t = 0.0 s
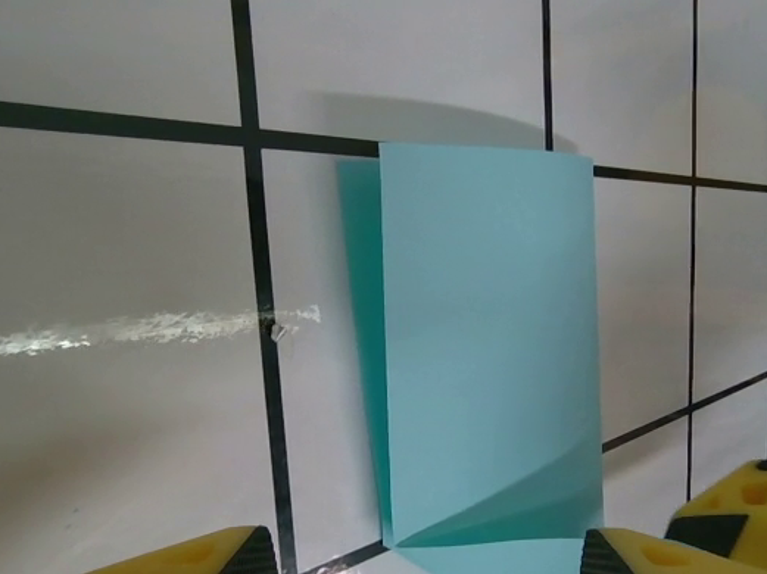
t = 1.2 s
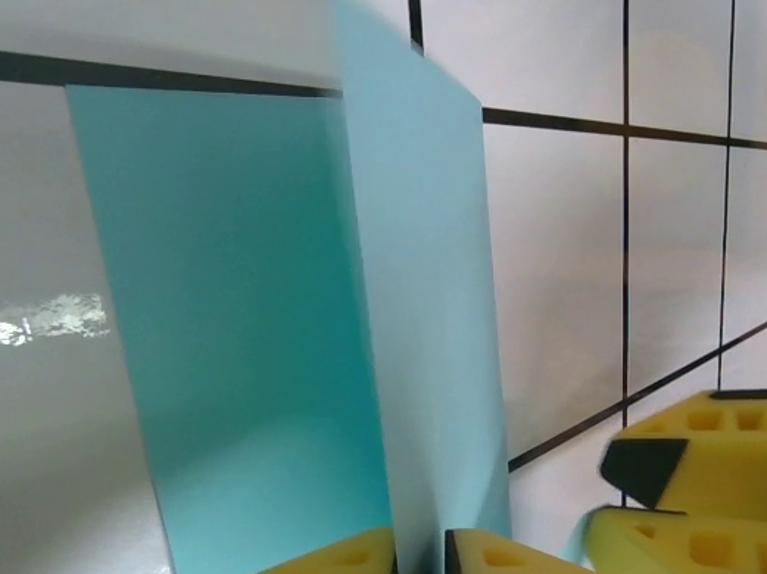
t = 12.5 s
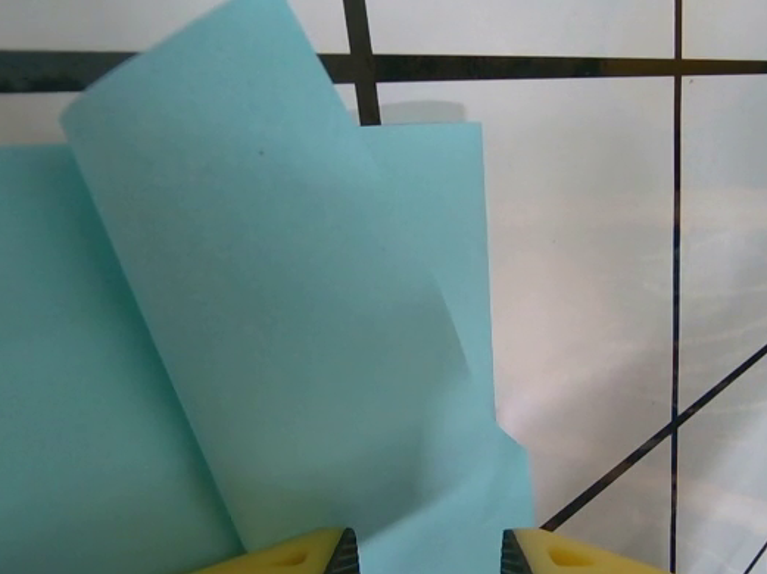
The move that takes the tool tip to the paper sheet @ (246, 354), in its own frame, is 24 millimetres left, 37 millimetres up and 1 millimetre back.
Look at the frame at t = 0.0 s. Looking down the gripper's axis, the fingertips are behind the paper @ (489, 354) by 78 millimetres.
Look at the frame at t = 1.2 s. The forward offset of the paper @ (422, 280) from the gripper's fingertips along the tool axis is 42 millimetres.
